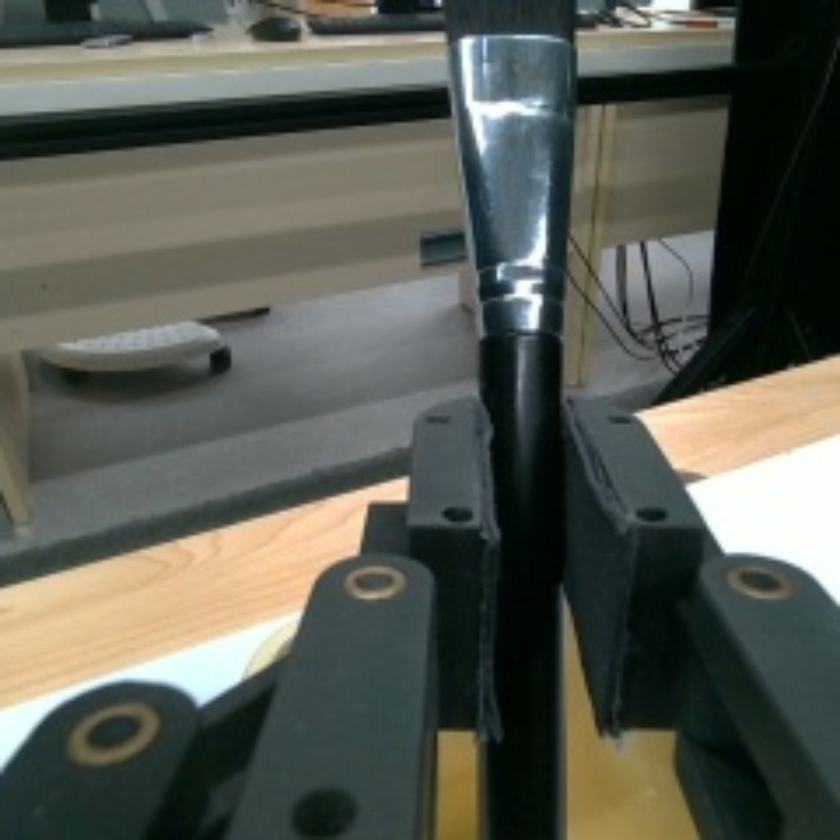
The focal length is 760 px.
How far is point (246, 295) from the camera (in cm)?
137.0
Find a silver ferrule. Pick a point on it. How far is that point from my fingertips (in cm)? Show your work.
Where the fingertips would meet: at (510, 470), depth ≈ 11.4 cm
Silver ferrule: at (512, 75), depth ≈ 9.4 cm
Ahead = object depth - fingertip depth = 9.4 - 11.4 = -2.0 cm
Right of the fingertips ≈ -0.1 cm
Down from the fingertips ≈ -5.0 cm
Straight-line distance = √(ahead² + right² + down²) = √((-2.0)² + (-0.1)² + (-5.0)²) = 5.4 cm
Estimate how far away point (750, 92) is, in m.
1.21
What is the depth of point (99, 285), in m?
1.25
